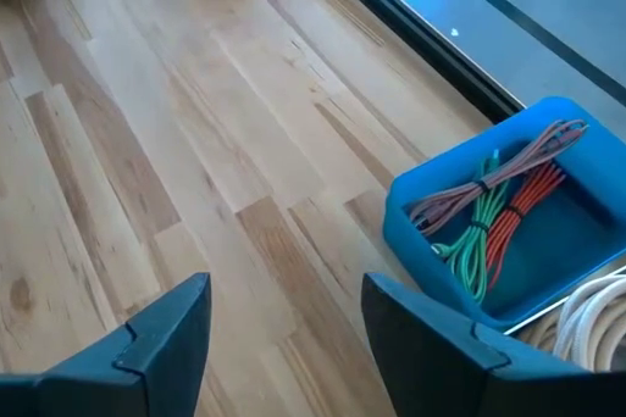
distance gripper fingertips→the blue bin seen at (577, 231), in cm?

Roughly 35.6 cm.

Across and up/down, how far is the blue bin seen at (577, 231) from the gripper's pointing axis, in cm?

27.0 cm right, then 7.3 cm down.

